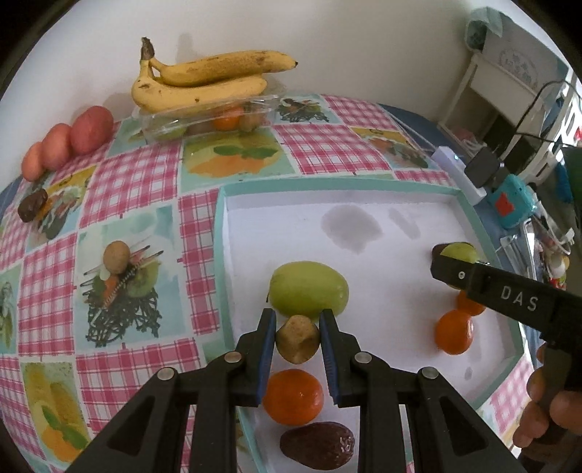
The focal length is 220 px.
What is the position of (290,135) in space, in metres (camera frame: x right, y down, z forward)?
(-0.006, -0.155, 0.257)

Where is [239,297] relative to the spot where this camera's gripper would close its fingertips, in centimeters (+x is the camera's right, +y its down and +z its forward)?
(-3.8, -0.5, 2.2)

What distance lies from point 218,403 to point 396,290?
166 mm

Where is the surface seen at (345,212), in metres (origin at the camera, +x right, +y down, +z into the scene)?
(0.047, -0.041, 0.204)

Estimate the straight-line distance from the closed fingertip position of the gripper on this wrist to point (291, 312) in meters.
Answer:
0.004

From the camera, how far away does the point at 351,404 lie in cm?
6.2

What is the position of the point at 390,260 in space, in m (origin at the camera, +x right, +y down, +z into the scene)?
(0.087, 0.004, 0.189)

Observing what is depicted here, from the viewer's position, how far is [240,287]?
0.16m

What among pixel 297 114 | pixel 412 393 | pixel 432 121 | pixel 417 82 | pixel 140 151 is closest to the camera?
pixel 412 393

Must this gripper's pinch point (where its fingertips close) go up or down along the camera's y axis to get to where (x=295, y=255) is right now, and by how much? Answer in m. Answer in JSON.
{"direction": "up", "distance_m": 0.035}

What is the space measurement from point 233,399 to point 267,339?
0.105 feet

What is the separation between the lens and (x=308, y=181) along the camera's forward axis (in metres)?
0.18

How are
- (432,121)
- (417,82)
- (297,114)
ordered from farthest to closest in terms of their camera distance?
(432,121) > (417,82) > (297,114)

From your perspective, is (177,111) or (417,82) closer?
(177,111)

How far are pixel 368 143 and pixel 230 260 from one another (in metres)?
0.25

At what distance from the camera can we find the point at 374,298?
0.17m

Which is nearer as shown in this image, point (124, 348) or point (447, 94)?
point (124, 348)

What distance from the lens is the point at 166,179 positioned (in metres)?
0.19

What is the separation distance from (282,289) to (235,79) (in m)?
0.25

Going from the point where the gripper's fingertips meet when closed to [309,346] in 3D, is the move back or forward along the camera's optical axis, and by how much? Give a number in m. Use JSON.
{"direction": "back", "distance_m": 0.026}

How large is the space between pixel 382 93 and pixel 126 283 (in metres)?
0.56

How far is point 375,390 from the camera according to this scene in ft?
0.18

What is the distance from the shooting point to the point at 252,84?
0.683 feet

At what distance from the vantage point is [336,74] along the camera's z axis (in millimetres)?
324

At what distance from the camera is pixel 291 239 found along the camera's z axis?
0.18 m

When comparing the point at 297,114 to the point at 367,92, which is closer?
the point at 297,114

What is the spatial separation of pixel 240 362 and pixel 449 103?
0.71 m
